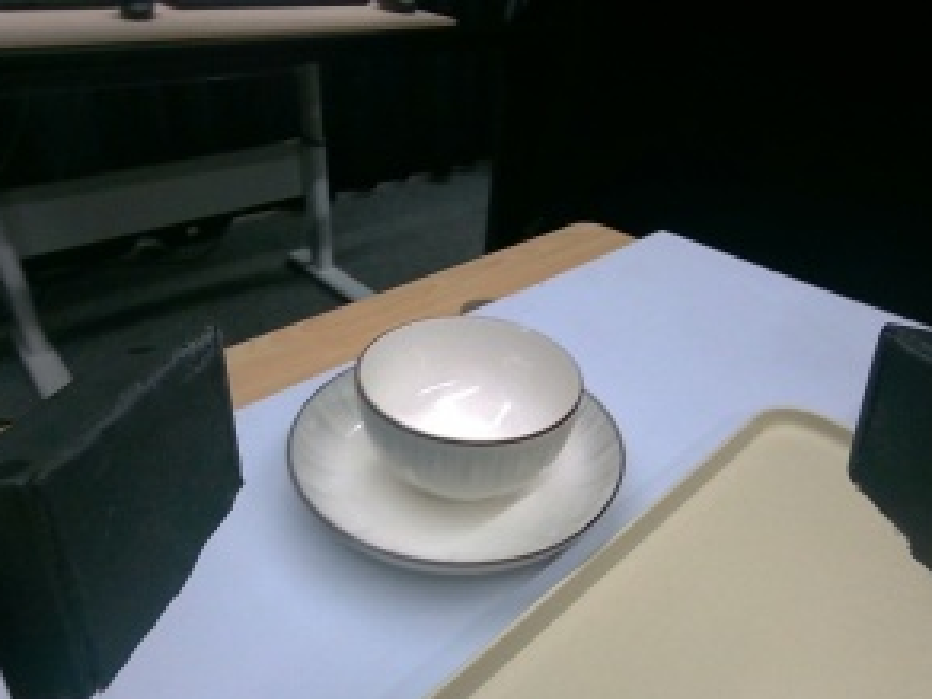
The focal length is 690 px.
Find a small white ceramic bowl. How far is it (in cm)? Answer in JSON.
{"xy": [470, 387], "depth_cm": 39.1}
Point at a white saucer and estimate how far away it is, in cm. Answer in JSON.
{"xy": [429, 534], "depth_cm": 34.6}
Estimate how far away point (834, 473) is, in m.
0.419
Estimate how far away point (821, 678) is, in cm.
30.0
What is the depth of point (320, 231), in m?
1.950
